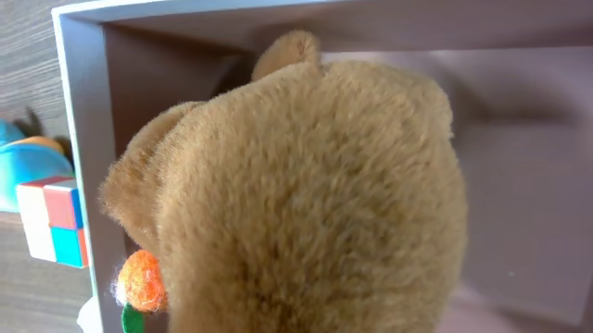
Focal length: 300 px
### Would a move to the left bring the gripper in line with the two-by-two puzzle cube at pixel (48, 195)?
Yes

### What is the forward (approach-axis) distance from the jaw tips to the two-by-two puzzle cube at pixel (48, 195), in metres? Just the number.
0.082

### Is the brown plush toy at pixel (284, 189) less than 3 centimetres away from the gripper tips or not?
No

